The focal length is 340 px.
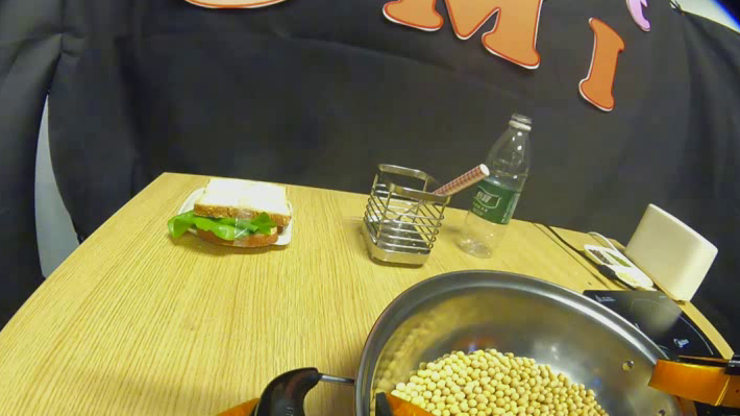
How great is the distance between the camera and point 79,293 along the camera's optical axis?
0.181 meters

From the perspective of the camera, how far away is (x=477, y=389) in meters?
0.189

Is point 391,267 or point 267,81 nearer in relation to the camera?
point 391,267

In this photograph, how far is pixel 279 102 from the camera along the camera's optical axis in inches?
22.87

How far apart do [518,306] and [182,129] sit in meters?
0.635

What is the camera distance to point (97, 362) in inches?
5.30

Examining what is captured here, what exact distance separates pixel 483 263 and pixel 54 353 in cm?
46.5

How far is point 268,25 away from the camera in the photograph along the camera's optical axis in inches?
19.76

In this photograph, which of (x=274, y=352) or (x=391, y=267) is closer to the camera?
(x=274, y=352)

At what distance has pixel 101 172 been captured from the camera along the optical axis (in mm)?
519

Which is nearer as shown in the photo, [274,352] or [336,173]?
[274,352]

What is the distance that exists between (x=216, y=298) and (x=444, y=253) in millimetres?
289

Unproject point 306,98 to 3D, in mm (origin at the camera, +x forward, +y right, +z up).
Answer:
(587, -110, 235)

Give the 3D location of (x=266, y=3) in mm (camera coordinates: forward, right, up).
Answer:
(478, -163, 431)

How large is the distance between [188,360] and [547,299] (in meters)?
0.273

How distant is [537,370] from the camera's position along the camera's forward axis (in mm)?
216

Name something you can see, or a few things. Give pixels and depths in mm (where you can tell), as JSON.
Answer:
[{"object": "steel pot", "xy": [537, 324], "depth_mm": 235}, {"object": "plate", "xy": [285, 237], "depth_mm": 347}, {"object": "wire basket", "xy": [403, 215]}]

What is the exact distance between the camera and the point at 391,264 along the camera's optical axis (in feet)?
1.212
